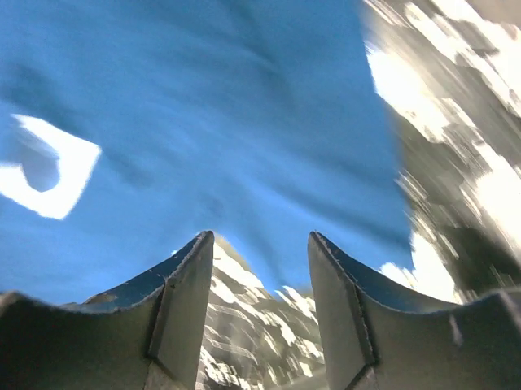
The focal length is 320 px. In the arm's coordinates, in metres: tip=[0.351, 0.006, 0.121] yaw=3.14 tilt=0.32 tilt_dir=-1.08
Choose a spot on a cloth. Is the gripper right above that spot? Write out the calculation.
Cloth: pixel (228, 122)
Going straight down, the gripper lands at: (284, 141)
Offset right in the image: about -0.043 m
Offset up in the image: about 0.015 m
Image right, in the arm's axes = (cos(yaw), sin(yaw)) = (cos(3.14), sin(3.14)) = (-1.000, 0.002)
Image up, in the arm's axes = (-sin(yaw), cos(yaw)) = (-0.002, -1.000)
Move = offset right * image right + offset up * image up = -0.043 * (-1.000, 0.002) + 0.015 * (-0.002, -1.000) = (0.043, -0.015) m
Goal = tip + move = (0.351, 0.006) + (0.043, -0.015) = (0.394, -0.009) m
Distance to move = sqrt(0.043^2 + (-0.015)^2) = 0.046 m
Lined up (within 0.02 m)? 0.046 >= 0.02, so no
